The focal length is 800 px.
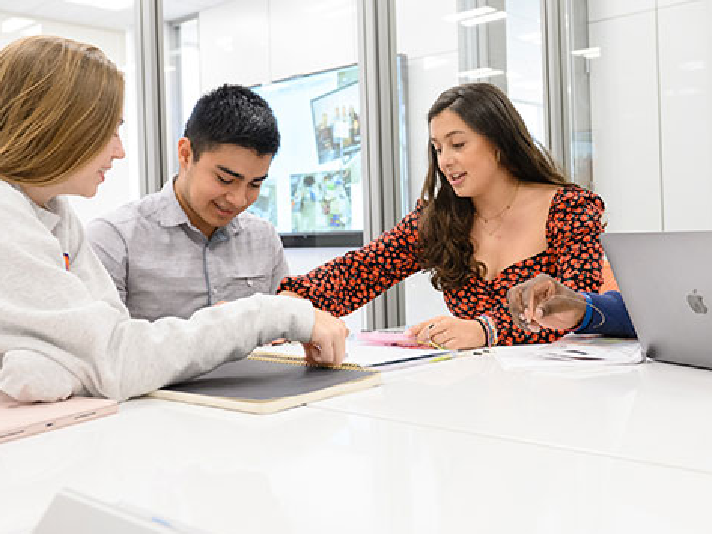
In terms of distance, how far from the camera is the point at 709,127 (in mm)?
3205

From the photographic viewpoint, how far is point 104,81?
1288 mm

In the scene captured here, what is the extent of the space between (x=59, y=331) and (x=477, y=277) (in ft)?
4.24

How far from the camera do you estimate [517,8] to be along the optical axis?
3593 mm

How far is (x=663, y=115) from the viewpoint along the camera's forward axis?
3353mm

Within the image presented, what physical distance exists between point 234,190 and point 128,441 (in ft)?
4.12

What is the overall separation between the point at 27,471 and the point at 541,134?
312cm

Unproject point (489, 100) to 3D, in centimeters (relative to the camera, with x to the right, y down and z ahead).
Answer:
(39, -48, 227)

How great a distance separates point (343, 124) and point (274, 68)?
41cm

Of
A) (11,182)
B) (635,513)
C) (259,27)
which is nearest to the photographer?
(635,513)

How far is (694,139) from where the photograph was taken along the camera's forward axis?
3257mm

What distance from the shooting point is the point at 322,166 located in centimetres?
370

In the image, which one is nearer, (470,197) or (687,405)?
(687,405)

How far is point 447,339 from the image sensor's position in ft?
5.40

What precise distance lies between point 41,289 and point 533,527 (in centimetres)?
75

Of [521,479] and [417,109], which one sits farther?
[417,109]

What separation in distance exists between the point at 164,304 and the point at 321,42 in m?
1.85

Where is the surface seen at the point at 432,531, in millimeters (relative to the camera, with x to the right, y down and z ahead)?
(58, 197, 602)

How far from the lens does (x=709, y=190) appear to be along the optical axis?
3.23 meters

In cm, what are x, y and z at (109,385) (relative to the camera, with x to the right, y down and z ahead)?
(-33, 16, 115)

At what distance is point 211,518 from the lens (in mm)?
672

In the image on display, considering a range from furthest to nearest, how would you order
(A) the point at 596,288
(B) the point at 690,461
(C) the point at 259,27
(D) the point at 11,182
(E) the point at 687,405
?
(C) the point at 259,27
(A) the point at 596,288
(D) the point at 11,182
(E) the point at 687,405
(B) the point at 690,461

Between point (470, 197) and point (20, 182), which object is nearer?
point (20, 182)
